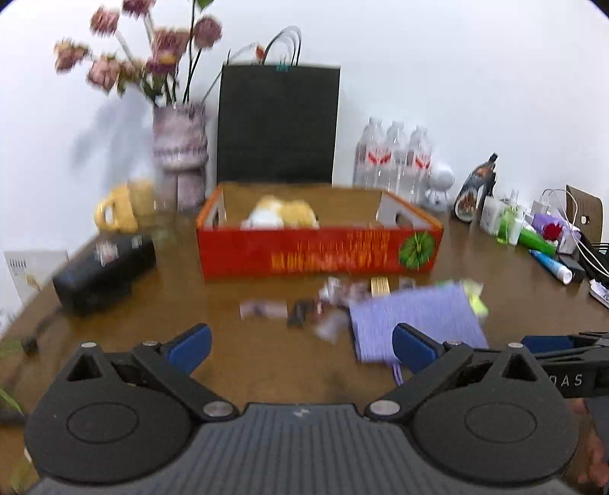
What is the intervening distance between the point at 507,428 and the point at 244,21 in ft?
2.63

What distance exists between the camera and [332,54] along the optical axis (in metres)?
0.58

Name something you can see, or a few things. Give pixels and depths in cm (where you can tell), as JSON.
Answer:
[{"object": "purple woven pouch", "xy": [415, 324]}, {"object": "black paper bag", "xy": [278, 126], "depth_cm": 55.7}, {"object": "yellow-green packet", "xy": [474, 295], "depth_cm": 30.6}, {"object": "red open cardboard box", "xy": [320, 251], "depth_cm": 35.4}]

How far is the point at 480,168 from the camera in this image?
0.63 m

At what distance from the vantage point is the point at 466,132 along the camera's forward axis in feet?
2.28

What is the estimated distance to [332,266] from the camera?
368 mm

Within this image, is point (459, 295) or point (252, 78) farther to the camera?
point (252, 78)

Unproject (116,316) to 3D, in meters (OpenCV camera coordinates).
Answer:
(-0.212, 0.068, 0.268)

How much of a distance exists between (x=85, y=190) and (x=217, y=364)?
0.77m

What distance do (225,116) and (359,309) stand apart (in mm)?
481

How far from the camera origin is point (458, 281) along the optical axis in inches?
15.02

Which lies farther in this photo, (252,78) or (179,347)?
(252,78)

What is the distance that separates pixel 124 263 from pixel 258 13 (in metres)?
0.65

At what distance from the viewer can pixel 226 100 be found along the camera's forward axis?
0.52 meters

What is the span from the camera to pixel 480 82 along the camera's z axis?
0.61 meters

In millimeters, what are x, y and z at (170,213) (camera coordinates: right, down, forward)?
(-212, -69, 417)

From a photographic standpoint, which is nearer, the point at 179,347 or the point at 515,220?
the point at 179,347

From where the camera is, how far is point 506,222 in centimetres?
53.8
